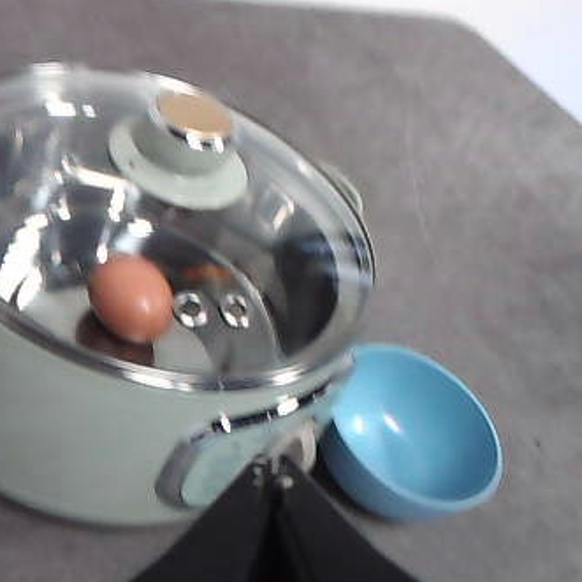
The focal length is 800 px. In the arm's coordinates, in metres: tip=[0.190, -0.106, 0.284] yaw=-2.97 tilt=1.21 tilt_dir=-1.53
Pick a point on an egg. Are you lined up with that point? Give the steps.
Egg: pixel (130, 299)
Going straight down, the gripper lands: below the picture
Error right in the picture ~ -0.013 m
Error up in the picture ~ 0.254 m
Picture right, in the arm's axes = (cos(yaw), sin(yaw)) = (cos(-2.97), sin(-2.97)) = (-0.985, -0.171)
Picture up, in the arm's axes = (-sin(yaw), cos(yaw)) = (0.171, -0.985)
Move = error right * picture right + error up * picture up = -0.013 * (-0.985, -0.171) + 0.254 * (0.171, -0.985) = (0.056, -0.248) m
Goal = tip + move = (0.190, -0.106) + (0.056, -0.248) = (0.246, -0.354) m
Distance to move = sqrt(0.056**2 + (-0.248)**2) = 0.254 m
Lined up (within 0.02 m)? 0.254 >= 0.02, so no
